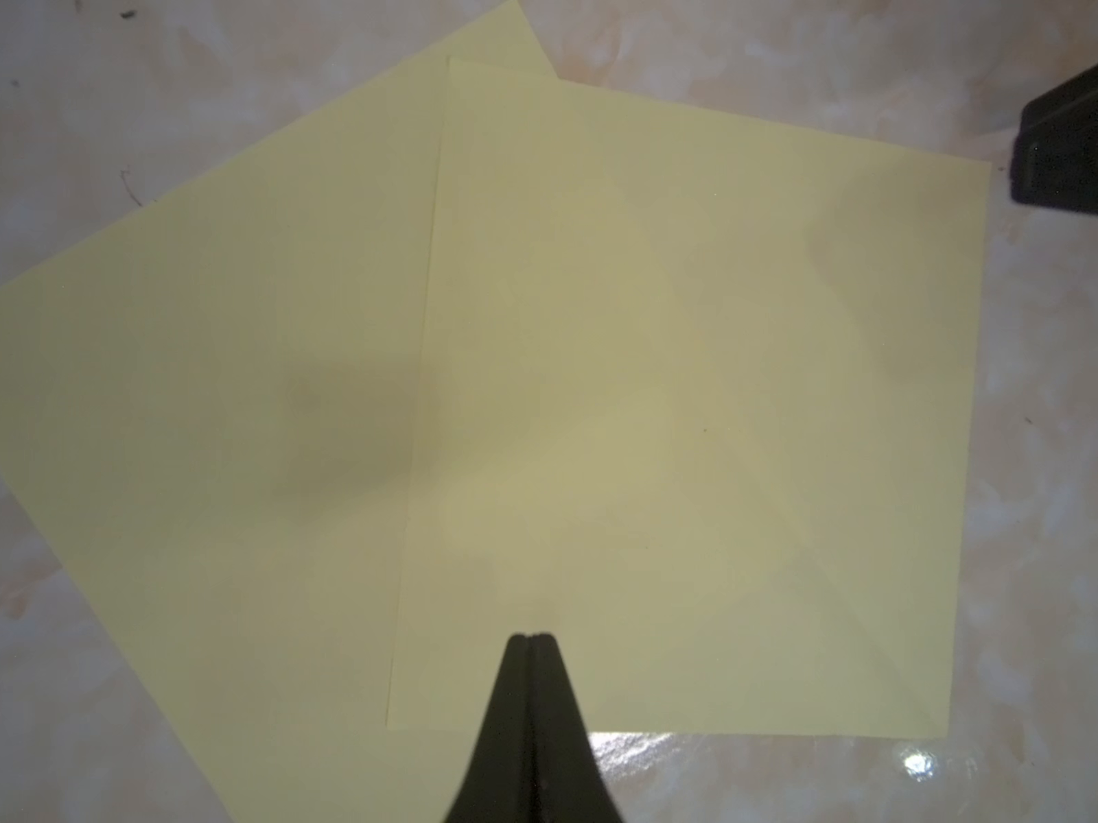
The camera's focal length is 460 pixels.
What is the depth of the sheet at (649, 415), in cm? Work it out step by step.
Real size: about 19.5 cm
Edges: (420, 394), (965, 445)
Apparent size = sqrt((965 - 420)^2 + (445 - 394)^2) = 547 px
Depth = focal length * real size / apparent size = 460 * 19.5 / 547 = 16.4 cm
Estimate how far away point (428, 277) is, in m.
0.145
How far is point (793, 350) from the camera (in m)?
0.160
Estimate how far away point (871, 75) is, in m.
0.165
